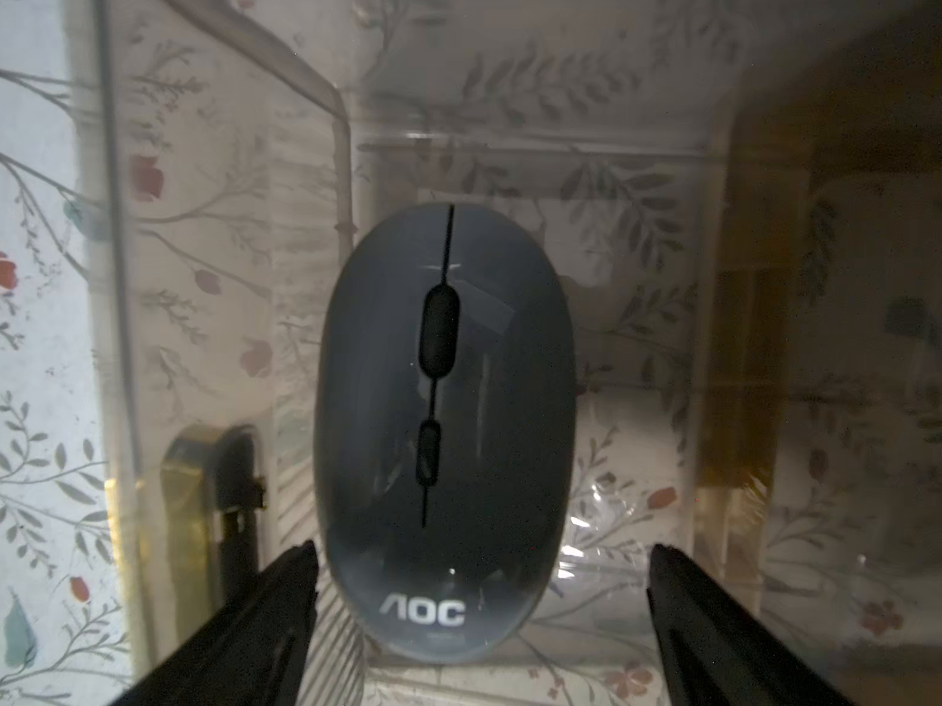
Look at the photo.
What direction, left or right, puts the gripper in line with the white logo?
1: right 2: left
2
How far away from the fingertips is the dark grey mouse?
0.019 m.
How far back from the lens is the white logo?
1: 0.346 m 2: 0.210 m 3: 0.128 m 4: 0.078 m
4
